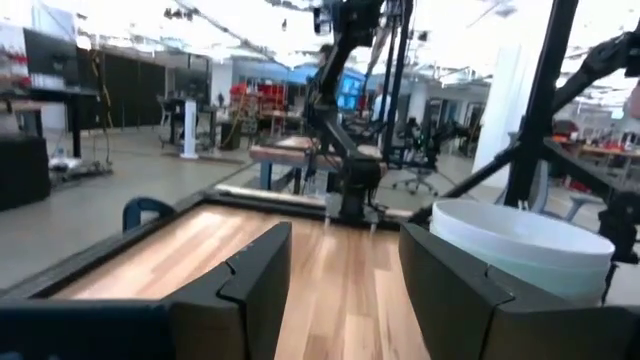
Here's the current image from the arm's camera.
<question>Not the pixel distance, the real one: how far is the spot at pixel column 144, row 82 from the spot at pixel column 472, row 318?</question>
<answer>21 feet</answer>
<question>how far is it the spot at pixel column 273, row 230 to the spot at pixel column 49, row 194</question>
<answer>13 feet</answer>
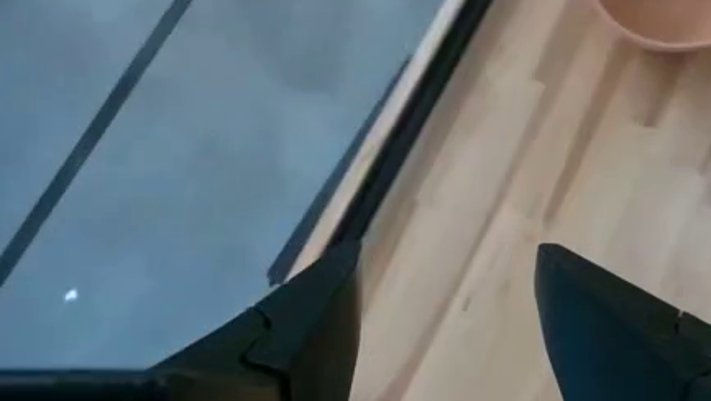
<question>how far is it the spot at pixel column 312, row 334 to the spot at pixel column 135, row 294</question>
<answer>5 feet</answer>
